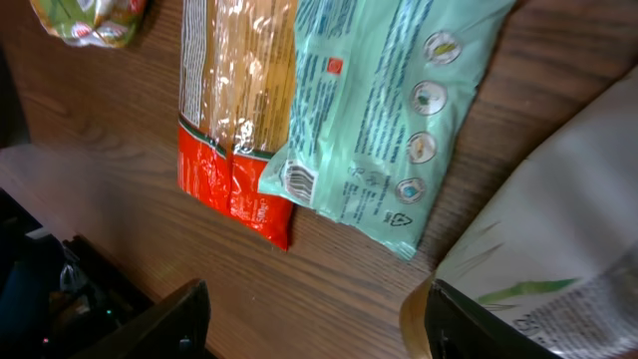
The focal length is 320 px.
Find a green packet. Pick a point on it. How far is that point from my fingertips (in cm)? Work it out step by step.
Where the fingertips would meet: pixel (315, 296), depth: about 9.5 cm
Green packet: pixel (393, 55), depth: about 11.2 cm
Forward = object depth - fingertip depth = 11.2 - 9.5 = 1.7 cm
Right of the fingertips: about 2.7 cm
Down from the fingertips: about -7.7 cm
Distance = sqrt(forward^2 + right^2 + down^2) = sqrt(1.7^2 + 2.7^2 + (-7.7)^2) = 8.3 cm
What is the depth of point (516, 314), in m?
0.098
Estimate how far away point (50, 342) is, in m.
0.313
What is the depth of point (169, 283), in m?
0.342
